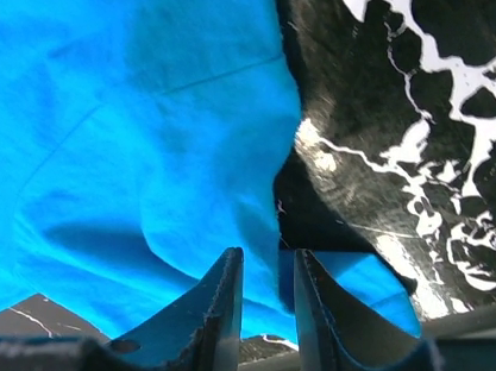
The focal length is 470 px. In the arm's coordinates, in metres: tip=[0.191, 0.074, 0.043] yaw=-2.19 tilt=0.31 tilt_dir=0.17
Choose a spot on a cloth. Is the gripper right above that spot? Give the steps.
Cloth: at (94, 111)
Spot straight below the gripper: (281, 216)
Gap right in the image ≈ -0.068 m
Gap up in the image ≈ 0.032 m
Image right, in the arm's axes = (cos(yaw), sin(yaw)) = (cos(-2.19), sin(-2.19)) = (-0.580, -0.814)
Image up, in the arm's axes = (-sin(yaw), cos(yaw)) = (0.814, -0.580)
Move = gap right × image right + gap up × image up = -0.068 × (-0.580, -0.814) + 0.032 × (0.814, -0.580) = (0.065, 0.037) m
Target = tip + move = (0.191, 0.074) + (0.065, 0.037) = (0.256, 0.111) m
Length of the move = √(0.065² + 0.037²) = 0.075 m
Lined up (within 0.02 m)? 0.075 ≥ 0.02, so no
